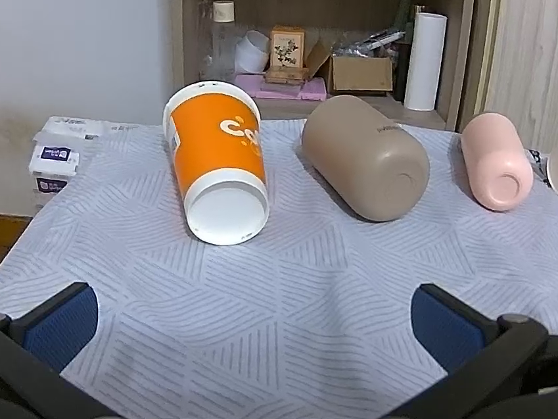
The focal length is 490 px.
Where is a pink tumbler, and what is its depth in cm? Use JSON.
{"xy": [495, 160], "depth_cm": 38.5}
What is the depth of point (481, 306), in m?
0.295
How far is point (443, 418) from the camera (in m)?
0.061
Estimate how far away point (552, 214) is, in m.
0.392
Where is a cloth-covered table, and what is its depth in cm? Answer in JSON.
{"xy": [309, 293], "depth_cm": 31.0}
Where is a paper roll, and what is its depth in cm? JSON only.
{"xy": [424, 60], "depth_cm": 82.1}
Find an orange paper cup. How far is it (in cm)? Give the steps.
Pixel: (218, 160)
Edges: (173, 170), (263, 155)
Span in the image = sqrt((263 - 173)^2 + (170 - 155)^2) = 91 px
True span: about 6.8 cm
Depth = focal length * true span / span in the image = 490 * 6.8 / 91 = 36.6 cm
